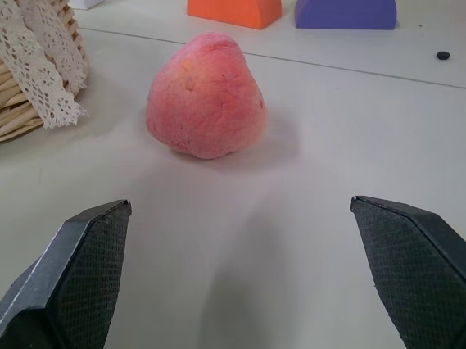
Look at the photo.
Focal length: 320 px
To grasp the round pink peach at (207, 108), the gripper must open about 6.3 cm.
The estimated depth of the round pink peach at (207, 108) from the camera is 16.0 cm.
